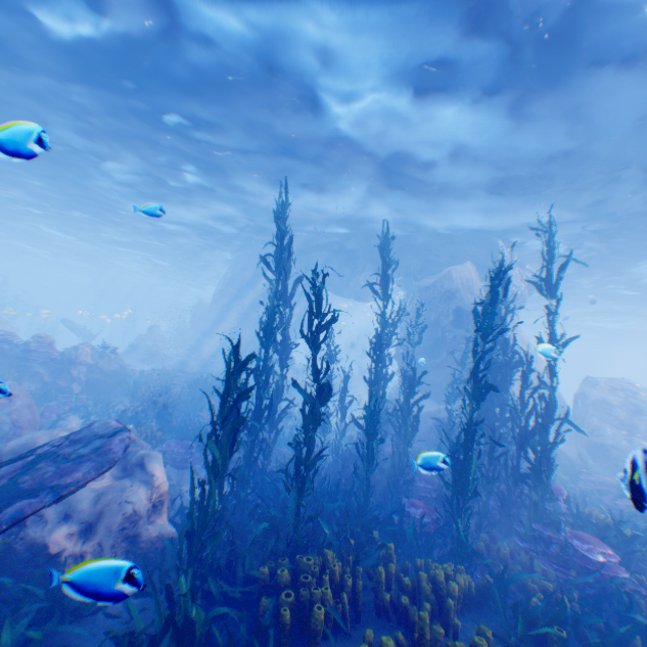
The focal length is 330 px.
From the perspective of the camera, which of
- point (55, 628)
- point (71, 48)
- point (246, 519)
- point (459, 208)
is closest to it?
point (55, 628)

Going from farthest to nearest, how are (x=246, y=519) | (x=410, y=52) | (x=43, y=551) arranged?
(x=410, y=52), (x=246, y=519), (x=43, y=551)

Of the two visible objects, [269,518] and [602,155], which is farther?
[602,155]

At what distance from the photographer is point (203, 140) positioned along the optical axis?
14.0 meters

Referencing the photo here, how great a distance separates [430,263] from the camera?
19512 millimetres

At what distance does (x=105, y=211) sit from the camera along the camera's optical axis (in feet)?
79.8

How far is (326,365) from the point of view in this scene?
5.91 metres

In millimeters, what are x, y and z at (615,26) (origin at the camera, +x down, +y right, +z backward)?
(-6796, 6678, -7484)

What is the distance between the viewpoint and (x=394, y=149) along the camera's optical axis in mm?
12807

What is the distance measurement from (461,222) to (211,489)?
58.6 feet

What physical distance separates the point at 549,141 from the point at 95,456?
1521cm

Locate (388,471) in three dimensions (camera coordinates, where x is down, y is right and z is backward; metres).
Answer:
(4.17, 1.85, -9.22)

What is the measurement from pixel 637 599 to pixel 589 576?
70 cm

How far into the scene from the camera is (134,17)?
8979 millimetres

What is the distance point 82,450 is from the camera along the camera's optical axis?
5.02 metres

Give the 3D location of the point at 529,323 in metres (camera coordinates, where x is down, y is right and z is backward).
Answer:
(-0.02, 26.92, -42.66)

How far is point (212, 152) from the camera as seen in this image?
14830 millimetres

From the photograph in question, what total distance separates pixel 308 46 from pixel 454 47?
3897 millimetres

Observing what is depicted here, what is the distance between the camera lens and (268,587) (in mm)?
4835

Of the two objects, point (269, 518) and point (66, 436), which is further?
point (269, 518)

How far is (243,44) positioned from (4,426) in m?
12.1

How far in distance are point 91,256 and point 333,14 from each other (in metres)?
44.2

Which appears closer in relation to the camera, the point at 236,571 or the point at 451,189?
the point at 236,571
